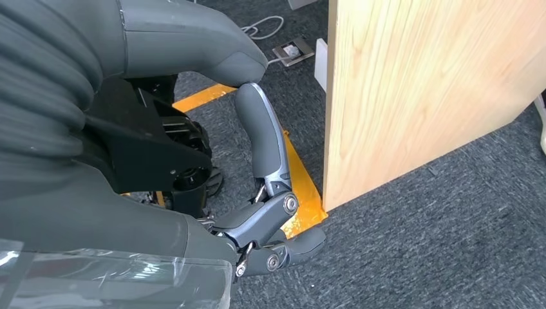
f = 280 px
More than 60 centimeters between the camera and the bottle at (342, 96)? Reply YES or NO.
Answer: Not in the image
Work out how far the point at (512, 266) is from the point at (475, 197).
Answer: 17.6 centimeters
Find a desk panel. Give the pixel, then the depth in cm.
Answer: (418, 84), 43.0 centimeters
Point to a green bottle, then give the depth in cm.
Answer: Not found
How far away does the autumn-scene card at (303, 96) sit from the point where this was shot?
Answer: Not in frame
